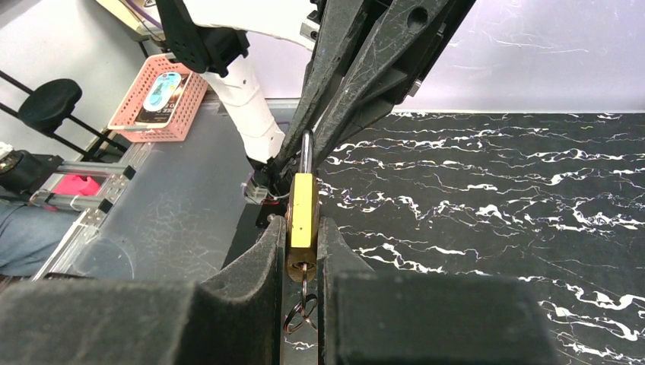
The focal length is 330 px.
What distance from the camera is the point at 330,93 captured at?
0.151 meters

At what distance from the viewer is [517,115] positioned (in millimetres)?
709

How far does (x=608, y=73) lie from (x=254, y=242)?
78.4 cm

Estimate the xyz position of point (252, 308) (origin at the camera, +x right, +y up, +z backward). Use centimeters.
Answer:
(-1.3, -2.2, -6.0)

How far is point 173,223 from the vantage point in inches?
29.64

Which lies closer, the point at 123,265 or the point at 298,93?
the point at 123,265

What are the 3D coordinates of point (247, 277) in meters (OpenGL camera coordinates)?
(-0.018, -0.022, -0.081)

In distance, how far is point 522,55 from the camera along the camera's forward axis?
66.1 centimetres

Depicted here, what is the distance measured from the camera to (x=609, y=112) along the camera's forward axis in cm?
66.1

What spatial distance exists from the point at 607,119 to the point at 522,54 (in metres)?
0.213

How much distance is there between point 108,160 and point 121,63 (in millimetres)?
842

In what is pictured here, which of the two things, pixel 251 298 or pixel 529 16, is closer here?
pixel 251 298

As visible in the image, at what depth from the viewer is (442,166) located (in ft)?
2.217

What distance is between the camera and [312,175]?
0.131 m

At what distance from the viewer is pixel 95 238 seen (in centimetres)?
78.4

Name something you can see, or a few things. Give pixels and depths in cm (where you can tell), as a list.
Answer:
- key ring [299,313]
- pink basket [156,106]: 95.6 cm
- brass padlock [303,213]: 12.1 cm
- black stool [49,103]: 160.7 cm

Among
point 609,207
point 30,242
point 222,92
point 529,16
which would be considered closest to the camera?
point 222,92

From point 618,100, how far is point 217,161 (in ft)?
2.985
